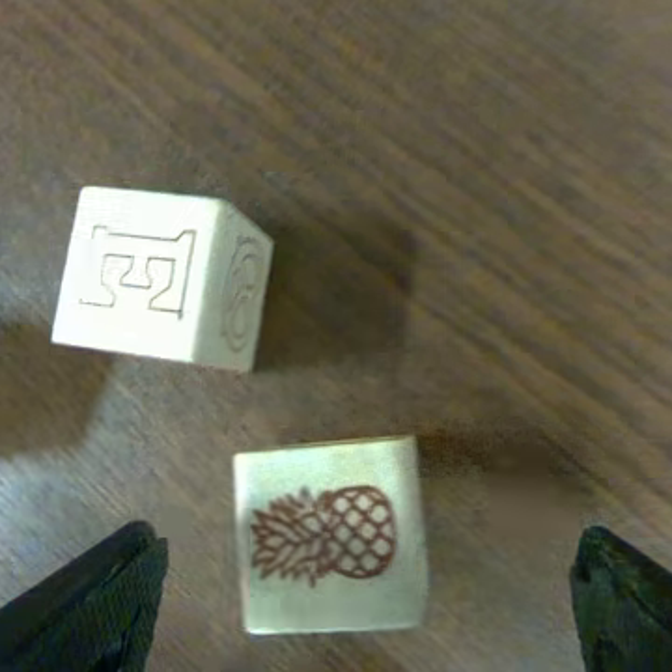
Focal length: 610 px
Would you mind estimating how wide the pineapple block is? Approx. 1.3 inches
